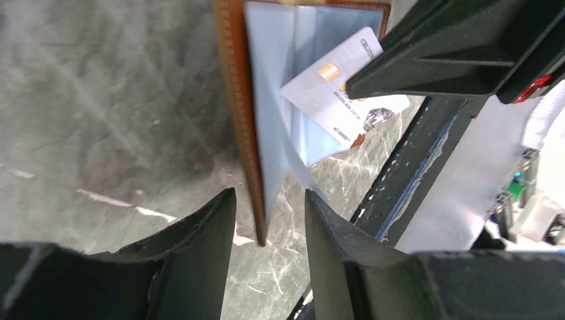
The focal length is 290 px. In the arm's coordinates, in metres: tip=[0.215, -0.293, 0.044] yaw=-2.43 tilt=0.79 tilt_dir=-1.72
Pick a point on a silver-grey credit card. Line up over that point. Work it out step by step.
Silver-grey credit card: at (336, 100)
Where the gripper would land: (236, 171)
Gap right in the picture ≈ 0.054 m
Gap up in the picture ≈ 0.042 m
Picture right, in the arm's axes = (cos(yaw), sin(yaw)) = (cos(-2.43), sin(-2.43)) = (-0.757, -0.653)
Picture up, in the arm's axes = (-sin(yaw), cos(yaw)) = (0.653, -0.757)
Move = gap right · picture right + gap up · picture up = 0.054 · (-0.757, -0.653) + 0.042 · (0.653, -0.757) = (-0.013, -0.067) m
Goal = tip + move = (0.215, -0.293) + (-0.013, -0.067) = (0.202, -0.360) m
Length of the move = √((-0.013)² + (-0.067)²) = 0.068 m
Already lined up (within 0.02 m)? 0.068 ≥ 0.02, so no
